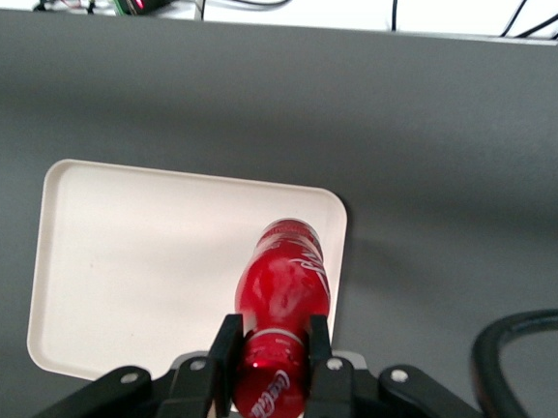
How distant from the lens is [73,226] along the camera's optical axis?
1.563 ft

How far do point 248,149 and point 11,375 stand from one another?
1.396 feet

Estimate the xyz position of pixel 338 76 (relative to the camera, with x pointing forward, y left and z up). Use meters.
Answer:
(0.415, -0.067, 0.148)

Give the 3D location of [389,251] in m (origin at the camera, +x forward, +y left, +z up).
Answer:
(0.407, -0.122, -0.047)

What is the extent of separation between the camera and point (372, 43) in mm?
408

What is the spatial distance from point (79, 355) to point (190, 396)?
46.3 cm

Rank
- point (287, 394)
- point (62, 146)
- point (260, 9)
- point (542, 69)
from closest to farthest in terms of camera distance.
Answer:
point (287, 394), point (542, 69), point (260, 9), point (62, 146)

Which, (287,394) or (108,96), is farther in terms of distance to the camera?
(108,96)

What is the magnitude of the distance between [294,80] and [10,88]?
0.371 m

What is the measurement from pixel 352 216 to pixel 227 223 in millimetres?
145

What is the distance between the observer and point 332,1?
42.7cm

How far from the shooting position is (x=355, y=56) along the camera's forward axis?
41.1 centimetres

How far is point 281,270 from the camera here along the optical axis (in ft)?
0.556

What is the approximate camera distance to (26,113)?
487 mm

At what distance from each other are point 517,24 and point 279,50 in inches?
10.21

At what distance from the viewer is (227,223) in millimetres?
441

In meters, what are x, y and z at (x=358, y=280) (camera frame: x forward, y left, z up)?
(0.414, -0.089, -0.079)

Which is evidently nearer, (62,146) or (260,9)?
(260,9)

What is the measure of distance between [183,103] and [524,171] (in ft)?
1.279

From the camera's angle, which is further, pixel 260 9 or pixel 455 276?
pixel 260 9

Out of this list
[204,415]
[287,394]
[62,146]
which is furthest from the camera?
[62,146]

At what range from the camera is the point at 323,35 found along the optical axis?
417 mm

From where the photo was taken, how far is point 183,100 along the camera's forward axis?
1.472 feet
